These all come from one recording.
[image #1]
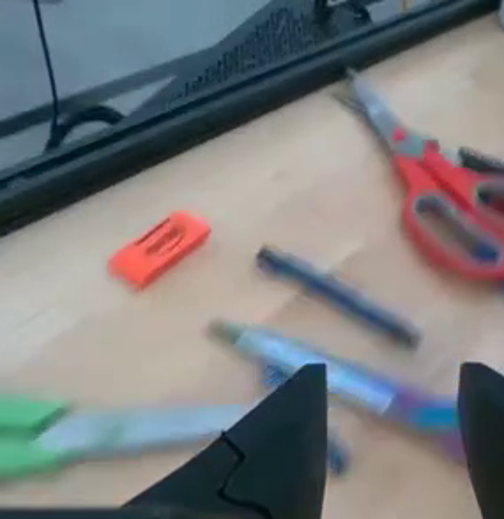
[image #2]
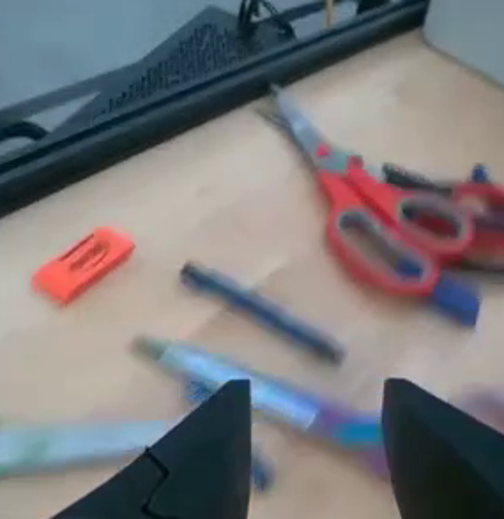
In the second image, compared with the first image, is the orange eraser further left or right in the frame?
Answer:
left
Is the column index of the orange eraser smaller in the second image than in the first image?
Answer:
yes
